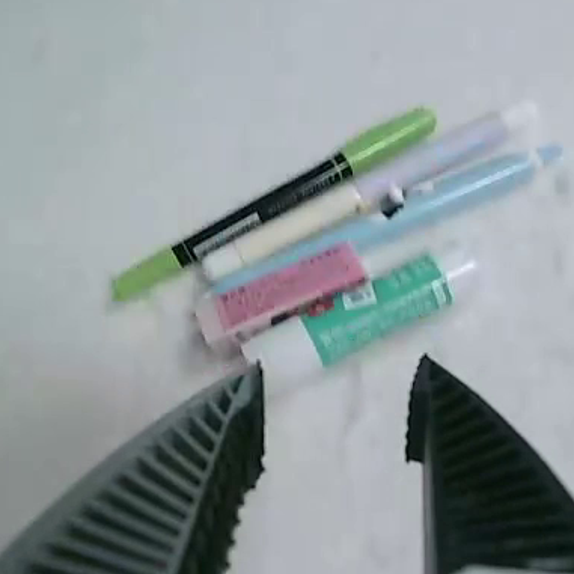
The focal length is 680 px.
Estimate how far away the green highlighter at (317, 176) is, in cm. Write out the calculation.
Actual span ≈ 14.2 cm
Edges: (111, 289), (433, 114)
Span in pixels = √((433 − 111)² + (289 − 114)²) = 366 px
Depth = focal length × actual span ÷ span in pixels = 680 × 14.2 ÷ 366 = 26.4 cm
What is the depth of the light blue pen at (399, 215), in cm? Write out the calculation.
Actual span ≈ 14.6 cm
Edges: (215, 290), (561, 150)
Span in pixels = √((561 − 215)² + (290 − 150)²) = 373 px
Depth = focal length × actual span ÷ span in pixels = 680 × 14.6 ÷ 373 = 26.6 cm
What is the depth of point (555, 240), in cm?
24.6
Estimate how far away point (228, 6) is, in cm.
34.4
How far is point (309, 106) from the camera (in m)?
0.299
